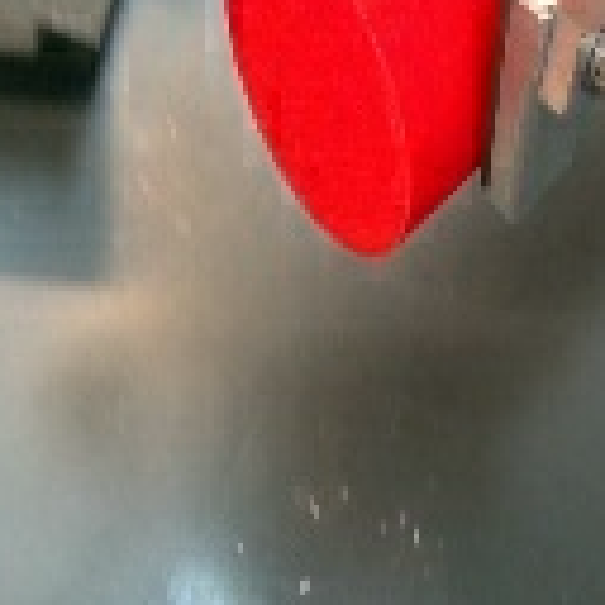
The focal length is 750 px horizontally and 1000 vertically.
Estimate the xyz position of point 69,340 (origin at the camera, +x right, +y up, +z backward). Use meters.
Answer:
(-0.055, -0.006, -0.186)

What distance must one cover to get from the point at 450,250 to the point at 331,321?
35 mm

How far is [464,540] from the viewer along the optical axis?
164 mm

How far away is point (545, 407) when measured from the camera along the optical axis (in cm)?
17.6

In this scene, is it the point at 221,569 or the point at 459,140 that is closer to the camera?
the point at 459,140

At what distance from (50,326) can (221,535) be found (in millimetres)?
59

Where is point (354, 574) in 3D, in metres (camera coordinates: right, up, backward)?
(0.012, -0.043, -0.162)

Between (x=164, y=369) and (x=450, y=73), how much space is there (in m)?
0.092

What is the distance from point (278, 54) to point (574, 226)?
0.320 ft

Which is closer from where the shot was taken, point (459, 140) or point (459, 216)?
point (459, 140)

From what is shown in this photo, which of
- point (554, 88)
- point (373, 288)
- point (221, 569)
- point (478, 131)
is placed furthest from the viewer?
point (373, 288)

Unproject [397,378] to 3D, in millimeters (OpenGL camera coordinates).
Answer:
(23, -14, -180)

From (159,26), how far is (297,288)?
0.273 feet

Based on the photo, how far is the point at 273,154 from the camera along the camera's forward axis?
0.162 meters

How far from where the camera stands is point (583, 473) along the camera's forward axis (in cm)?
16.9

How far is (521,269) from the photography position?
191mm

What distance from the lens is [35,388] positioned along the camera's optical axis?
182 millimetres

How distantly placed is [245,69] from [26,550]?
8.9 cm

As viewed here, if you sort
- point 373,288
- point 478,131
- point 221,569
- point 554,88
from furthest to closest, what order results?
point 373,288 > point 221,569 > point 478,131 > point 554,88

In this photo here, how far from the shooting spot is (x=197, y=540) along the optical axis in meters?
0.167

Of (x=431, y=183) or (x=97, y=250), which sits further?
(x=97, y=250)

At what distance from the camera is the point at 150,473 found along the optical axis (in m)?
0.173

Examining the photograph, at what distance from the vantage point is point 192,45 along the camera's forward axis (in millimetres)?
225
